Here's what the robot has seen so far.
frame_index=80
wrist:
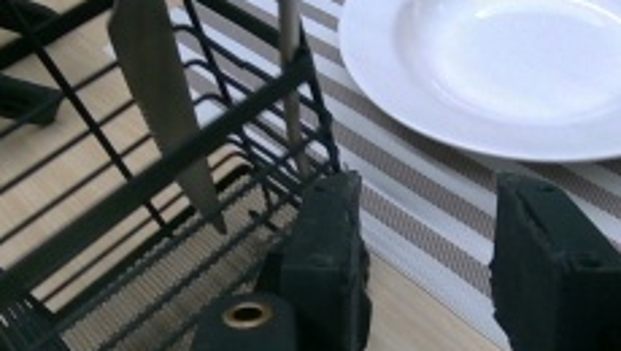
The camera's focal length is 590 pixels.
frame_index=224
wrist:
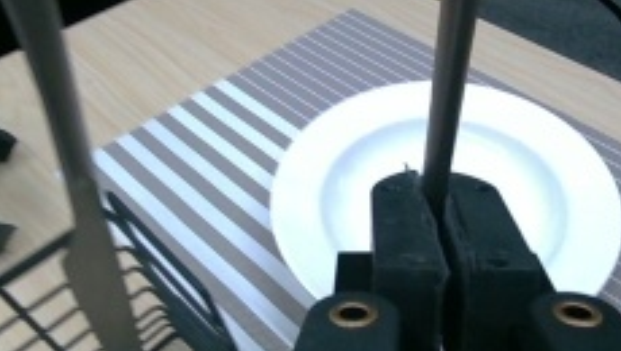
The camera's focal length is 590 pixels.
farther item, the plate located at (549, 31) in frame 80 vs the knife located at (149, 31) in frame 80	The plate
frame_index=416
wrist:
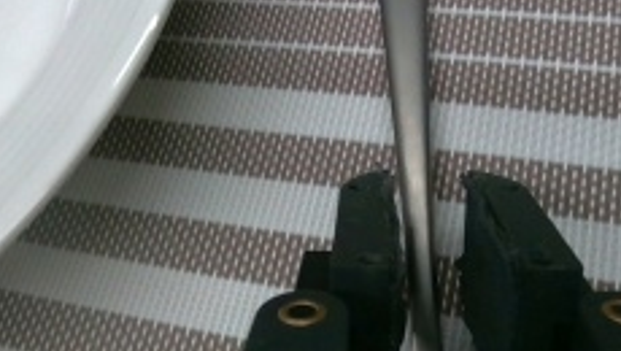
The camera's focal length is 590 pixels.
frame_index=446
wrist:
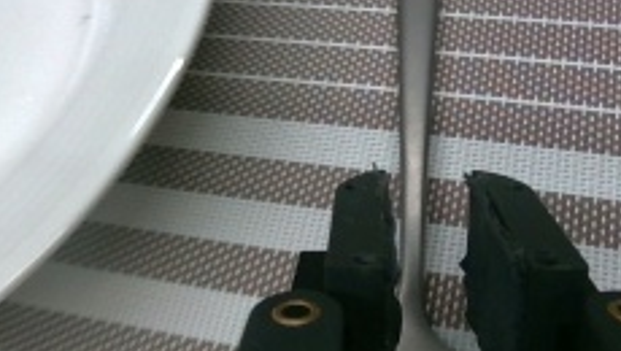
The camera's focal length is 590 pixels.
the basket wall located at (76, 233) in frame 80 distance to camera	4.1 inches
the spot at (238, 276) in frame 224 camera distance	14.4 inches
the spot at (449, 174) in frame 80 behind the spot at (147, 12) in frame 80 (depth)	3.4 inches
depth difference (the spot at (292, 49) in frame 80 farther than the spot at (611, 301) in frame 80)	3.0 inches
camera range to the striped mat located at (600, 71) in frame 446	5.4 inches
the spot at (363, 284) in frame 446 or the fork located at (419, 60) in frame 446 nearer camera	The spot at (363, 284) in frame 446
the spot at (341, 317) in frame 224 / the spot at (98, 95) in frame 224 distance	18.7 inches
